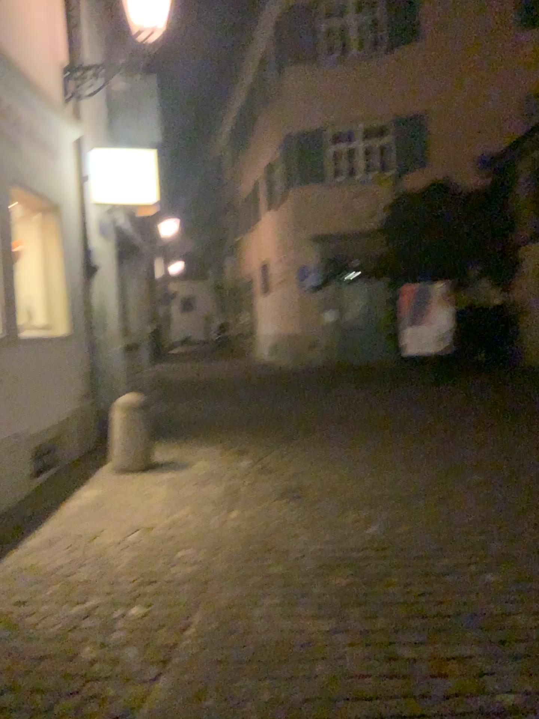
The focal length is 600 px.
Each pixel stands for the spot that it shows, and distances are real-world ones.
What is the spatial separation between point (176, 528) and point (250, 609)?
128 centimetres

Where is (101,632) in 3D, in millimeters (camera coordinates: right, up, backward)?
(-766, -1283, -2740)

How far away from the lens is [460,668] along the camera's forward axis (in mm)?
2441

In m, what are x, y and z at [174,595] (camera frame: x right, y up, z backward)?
(-0.49, -1.26, -3.09)

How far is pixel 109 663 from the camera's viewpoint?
2.50 metres

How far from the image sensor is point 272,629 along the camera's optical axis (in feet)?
9.04

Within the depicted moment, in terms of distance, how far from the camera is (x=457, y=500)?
4.64 metres

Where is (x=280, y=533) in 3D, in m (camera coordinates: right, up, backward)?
(0.08, -1.20, -3.96)

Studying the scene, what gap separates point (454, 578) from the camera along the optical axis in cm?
327

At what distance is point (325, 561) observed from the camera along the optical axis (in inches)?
137

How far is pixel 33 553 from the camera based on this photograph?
12.1 ft

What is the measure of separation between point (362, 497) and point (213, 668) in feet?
8.07

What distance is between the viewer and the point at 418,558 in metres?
3.53

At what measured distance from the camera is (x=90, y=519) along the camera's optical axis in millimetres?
4297
